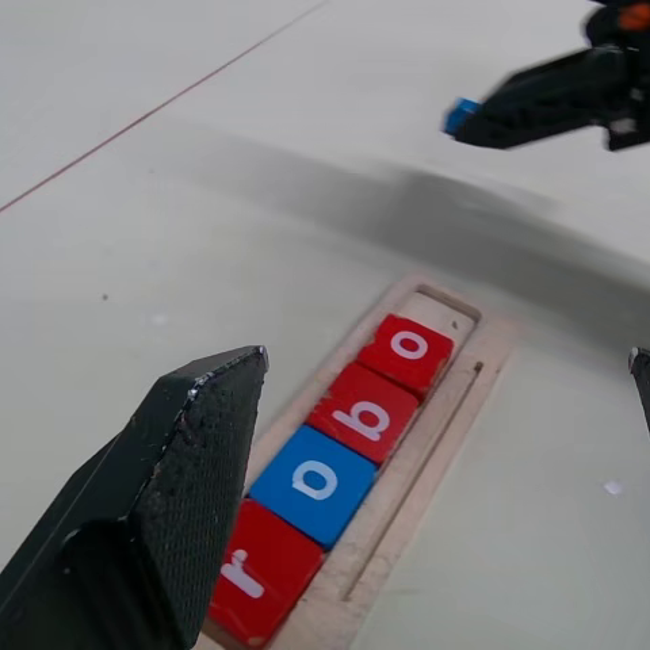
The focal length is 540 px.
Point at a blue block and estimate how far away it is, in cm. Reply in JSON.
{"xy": [314, 484], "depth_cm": 17.2}
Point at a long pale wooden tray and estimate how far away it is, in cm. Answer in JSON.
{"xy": [329, 612], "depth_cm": 15.3}
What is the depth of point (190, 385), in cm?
7.5
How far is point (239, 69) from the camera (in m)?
0.325
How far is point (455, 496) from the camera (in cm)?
18.5
